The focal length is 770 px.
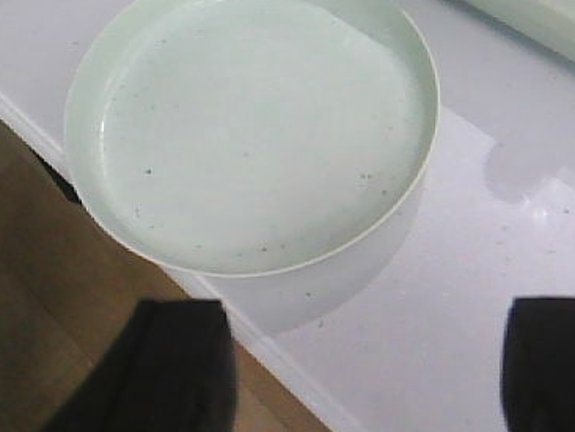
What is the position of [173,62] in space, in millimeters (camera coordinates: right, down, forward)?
(-61, -83, 417)

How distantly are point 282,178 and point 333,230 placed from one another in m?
0.038

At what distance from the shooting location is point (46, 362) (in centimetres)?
120.6

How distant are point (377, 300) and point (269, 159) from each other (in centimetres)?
8.9

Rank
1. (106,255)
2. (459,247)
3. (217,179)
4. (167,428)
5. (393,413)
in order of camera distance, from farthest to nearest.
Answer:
(106,255)
(217,179)
(459,247)
(393,413)
(167,428)

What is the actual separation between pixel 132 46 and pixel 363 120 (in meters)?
0.133

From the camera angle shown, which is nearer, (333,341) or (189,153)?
(333,341)

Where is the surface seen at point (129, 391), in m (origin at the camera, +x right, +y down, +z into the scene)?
(-0.018, 0.020, 0.095)

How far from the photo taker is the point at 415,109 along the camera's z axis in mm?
383

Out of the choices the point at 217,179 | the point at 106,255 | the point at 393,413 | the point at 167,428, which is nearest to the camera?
the point at 167,428

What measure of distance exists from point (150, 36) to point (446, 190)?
0.599 feet

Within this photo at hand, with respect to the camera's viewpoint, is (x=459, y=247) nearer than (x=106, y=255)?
Yes

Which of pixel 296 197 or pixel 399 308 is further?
pixel 296 197

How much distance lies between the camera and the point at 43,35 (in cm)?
44.2

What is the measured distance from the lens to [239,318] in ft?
1.171

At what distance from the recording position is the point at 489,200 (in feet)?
1.203

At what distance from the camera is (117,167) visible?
39.3 cm

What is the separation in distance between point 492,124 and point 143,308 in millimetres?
304

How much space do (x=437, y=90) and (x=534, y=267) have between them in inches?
3.75

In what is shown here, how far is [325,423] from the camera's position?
0.336 meters

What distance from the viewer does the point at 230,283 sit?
0.364 metres

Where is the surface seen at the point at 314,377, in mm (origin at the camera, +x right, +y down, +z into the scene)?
(12, 69, 343)

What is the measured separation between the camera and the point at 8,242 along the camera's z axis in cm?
129.4
